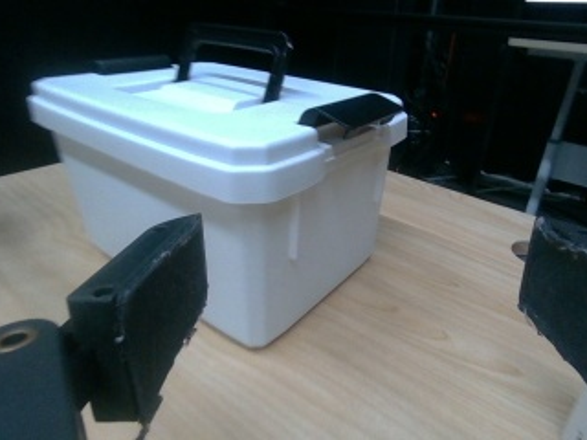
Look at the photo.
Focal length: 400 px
**distance from the surface at [235, 226] to the box @ [211, 184], in inches? Roughly is fine. Return JSON.**
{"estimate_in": 1}

**what is distance of the surface at [419, 244] to the camera
Measure in inches. Roughly is fine. Return JSON.**
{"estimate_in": 15}

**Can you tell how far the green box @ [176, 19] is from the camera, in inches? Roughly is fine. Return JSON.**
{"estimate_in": null}

**How far from the camera would you say the surface at [294, 233] is, in inches? Roughly is fine. Return JSON.**
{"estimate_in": 9}

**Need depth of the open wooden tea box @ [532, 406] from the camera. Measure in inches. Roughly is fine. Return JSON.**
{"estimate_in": null}

